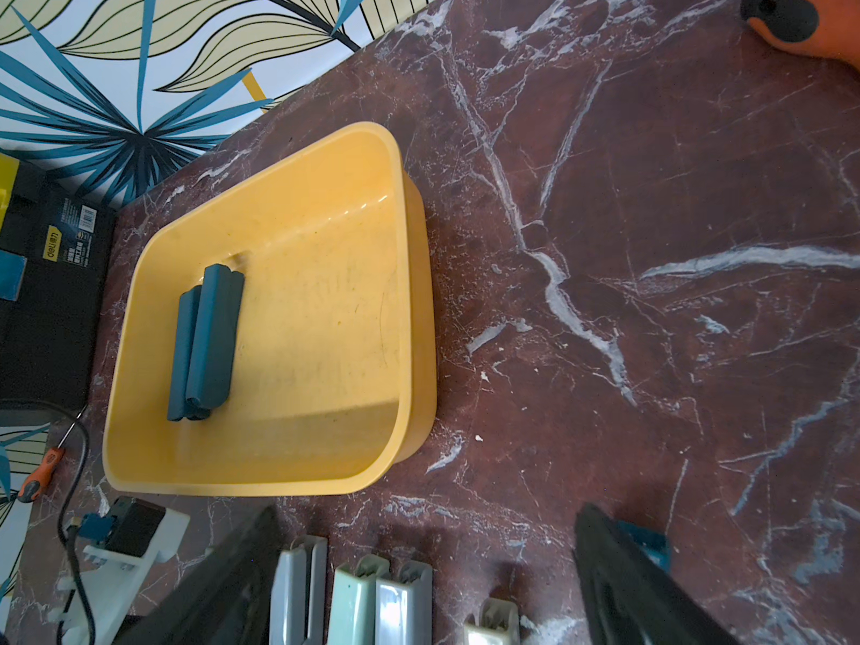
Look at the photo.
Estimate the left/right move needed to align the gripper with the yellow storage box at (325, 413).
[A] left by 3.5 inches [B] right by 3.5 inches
[A]
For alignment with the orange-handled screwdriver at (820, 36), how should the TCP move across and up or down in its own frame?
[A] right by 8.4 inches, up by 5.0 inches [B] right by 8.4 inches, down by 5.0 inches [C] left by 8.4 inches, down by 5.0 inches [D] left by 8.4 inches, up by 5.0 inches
[A]
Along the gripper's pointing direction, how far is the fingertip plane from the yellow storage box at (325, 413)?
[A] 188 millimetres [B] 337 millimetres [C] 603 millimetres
[A]
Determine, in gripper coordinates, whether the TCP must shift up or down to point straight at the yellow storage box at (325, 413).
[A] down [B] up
[A]
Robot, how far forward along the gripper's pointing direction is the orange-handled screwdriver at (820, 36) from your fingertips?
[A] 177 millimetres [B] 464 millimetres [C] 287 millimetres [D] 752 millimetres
[A]
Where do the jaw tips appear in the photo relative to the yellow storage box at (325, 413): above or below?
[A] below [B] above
[A]
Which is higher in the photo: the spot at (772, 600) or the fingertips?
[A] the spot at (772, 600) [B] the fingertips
[B]
